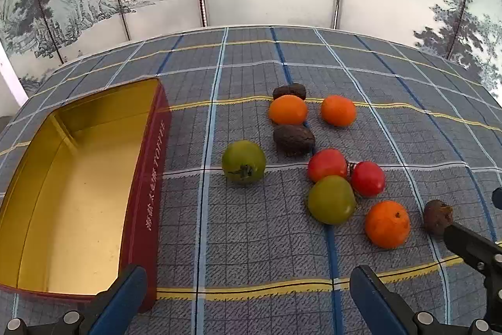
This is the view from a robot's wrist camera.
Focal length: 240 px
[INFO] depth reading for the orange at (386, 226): 6 inches
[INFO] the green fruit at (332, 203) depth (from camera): 6 inches
